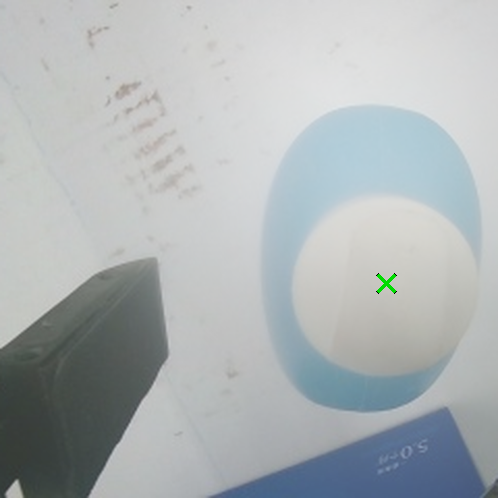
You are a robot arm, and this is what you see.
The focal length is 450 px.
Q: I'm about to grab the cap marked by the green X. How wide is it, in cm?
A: 3.2 centimeters
